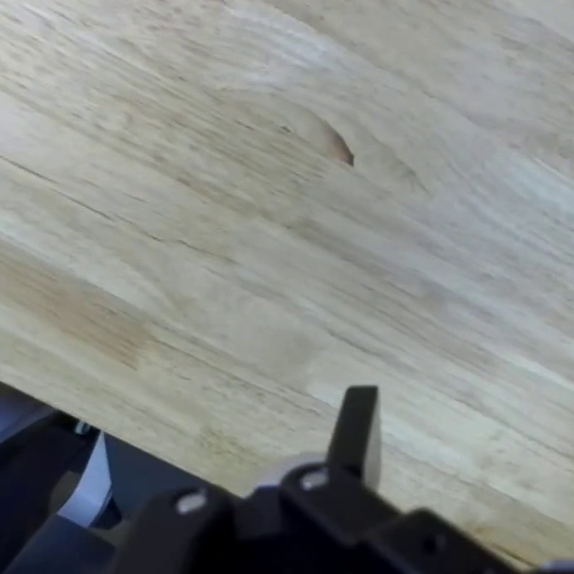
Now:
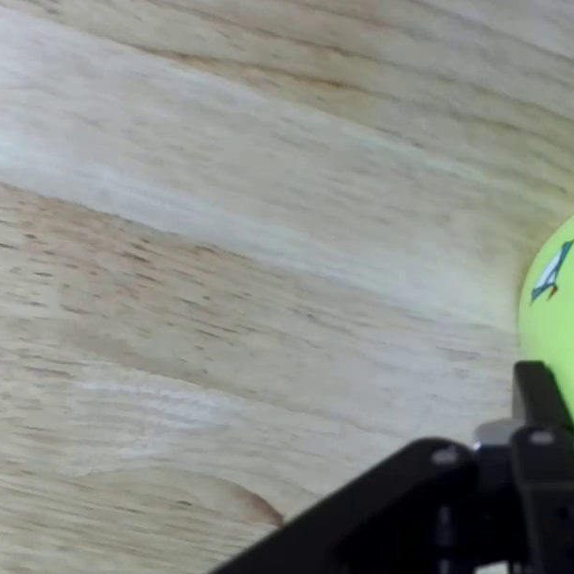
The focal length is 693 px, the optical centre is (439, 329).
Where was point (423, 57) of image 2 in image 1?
out of view
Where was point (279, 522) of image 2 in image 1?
[350, 161]
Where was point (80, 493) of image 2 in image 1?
[214, 103]
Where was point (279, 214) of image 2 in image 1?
out of view
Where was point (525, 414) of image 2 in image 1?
on the gripper
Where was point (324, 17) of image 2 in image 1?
out of view
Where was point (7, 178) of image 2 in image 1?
out of view
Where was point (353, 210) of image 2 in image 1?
out of view
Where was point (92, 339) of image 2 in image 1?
out of view
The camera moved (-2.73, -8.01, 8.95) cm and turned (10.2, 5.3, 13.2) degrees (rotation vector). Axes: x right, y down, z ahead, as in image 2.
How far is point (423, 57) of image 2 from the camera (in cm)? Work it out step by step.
Match in image 1: out of view, so can't triangulate
Depth by eye ~ 20.0 cm
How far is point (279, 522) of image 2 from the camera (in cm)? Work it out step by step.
Match in image 1: (350, 161)
Lens distortion: small
With the camera's turn undone = (350, 161) rotated by (-10.2, -5.3, -13.2) degrees = (265, 316)
Disparity in y = 316 - 522 = -206 px
Pixels from centre = 316 - 329 = -13 px
Depth = (focal length * move down - pixels from centre * move ahead) / disparity = (693 * (-8.01) - (-13) * 8.95) / (-206) = (-5550.93 - (-116.35)) / (-206) = -5434.58 / (-206) = 26.4 cm
